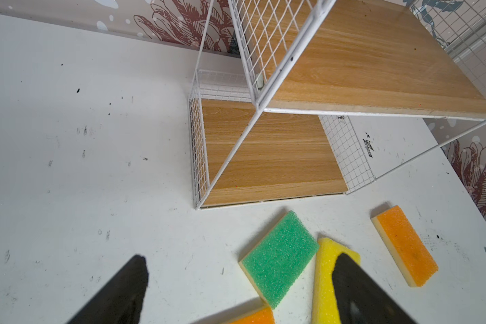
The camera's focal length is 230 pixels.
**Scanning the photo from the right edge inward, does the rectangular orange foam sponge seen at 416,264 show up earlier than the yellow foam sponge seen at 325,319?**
yes

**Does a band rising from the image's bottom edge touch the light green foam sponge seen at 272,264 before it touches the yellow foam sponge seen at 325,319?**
no

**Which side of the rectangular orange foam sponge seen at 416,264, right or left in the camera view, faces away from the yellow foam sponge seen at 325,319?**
right

